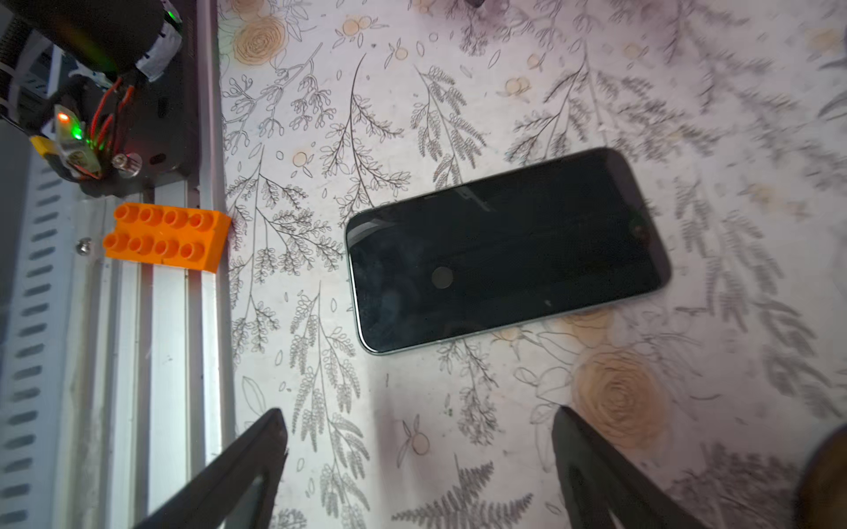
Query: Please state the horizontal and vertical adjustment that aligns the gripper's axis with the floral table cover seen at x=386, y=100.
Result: Shift 1.7 centimeters to the left and 8.6 centimeters up.
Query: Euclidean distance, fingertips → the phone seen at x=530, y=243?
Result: About 9.4 centimeters from the phone.
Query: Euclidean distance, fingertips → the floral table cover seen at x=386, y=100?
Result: About 16.7 centimeters from the floral table cover.
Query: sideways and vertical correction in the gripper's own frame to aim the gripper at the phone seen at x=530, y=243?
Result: To line the gripper up with the phone seen at x=530, y=243 in its own frame, it should move 5.7 centimeters to the right and 2.8 centimeters up.
